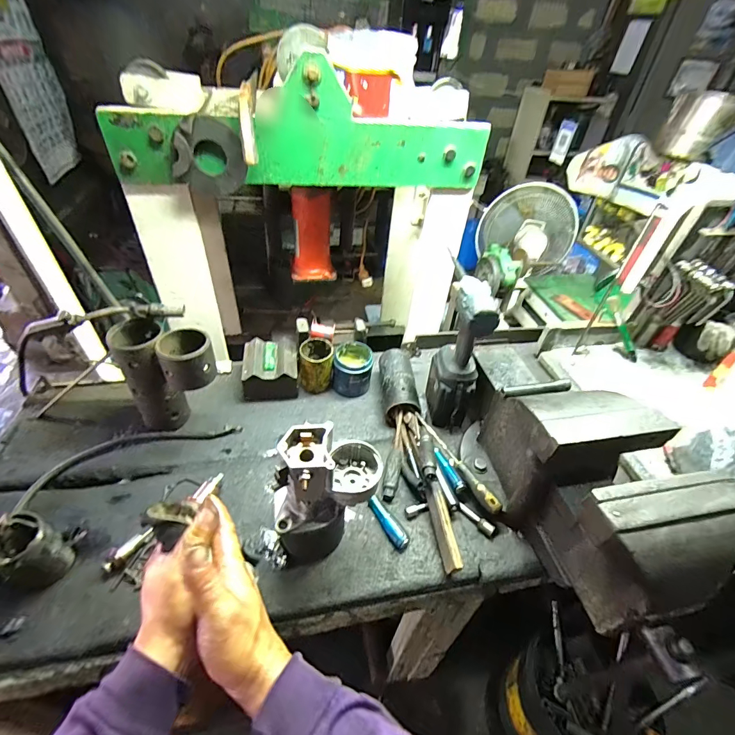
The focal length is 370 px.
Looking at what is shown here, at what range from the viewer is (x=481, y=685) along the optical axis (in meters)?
1.15

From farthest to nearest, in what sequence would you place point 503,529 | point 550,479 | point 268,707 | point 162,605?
point 503,529, point 550,479, point 162,605, point 268,707

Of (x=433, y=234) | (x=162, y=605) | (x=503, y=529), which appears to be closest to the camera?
(x=162, y=605)

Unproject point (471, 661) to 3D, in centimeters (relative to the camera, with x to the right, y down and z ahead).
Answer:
(32.7, 92.2, 117.3)

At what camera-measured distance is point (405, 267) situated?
1.33m

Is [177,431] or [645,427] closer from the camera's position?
[645,427]

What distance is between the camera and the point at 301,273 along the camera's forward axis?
1.07m

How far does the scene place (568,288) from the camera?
4.871 ft

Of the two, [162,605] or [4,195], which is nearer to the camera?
[162,605]

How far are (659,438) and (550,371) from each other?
18.41 inches

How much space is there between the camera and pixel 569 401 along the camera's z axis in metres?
0.58

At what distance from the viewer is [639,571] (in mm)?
419

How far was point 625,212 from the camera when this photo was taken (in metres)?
1.48

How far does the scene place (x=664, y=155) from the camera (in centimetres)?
125.2

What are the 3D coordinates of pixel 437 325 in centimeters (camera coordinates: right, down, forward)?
(21.5, -12.9, 114.7)

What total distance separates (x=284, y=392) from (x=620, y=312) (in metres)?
0.92

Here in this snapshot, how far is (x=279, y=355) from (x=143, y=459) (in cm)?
34.4

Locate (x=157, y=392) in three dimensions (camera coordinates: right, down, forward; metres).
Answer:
(-0.401, 0.048, 0.714)

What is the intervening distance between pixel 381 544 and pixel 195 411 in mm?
489

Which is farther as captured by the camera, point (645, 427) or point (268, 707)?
point (645, 427)

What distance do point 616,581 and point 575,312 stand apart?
1.08 metres

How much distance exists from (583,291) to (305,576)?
4.689ft

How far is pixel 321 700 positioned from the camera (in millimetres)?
290
